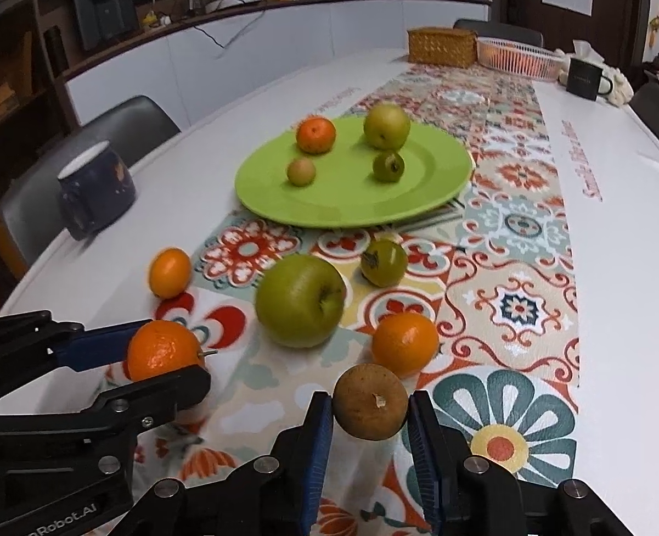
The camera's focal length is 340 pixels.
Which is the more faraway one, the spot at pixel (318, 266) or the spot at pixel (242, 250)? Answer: spot at pixel (242, 250)
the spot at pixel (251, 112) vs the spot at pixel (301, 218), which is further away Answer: spot at pixel (251, 112)
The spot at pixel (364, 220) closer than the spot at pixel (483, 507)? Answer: No.
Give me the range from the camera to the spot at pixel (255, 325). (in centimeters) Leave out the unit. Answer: 20.5
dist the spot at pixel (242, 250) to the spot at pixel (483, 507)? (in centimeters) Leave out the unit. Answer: 24.0
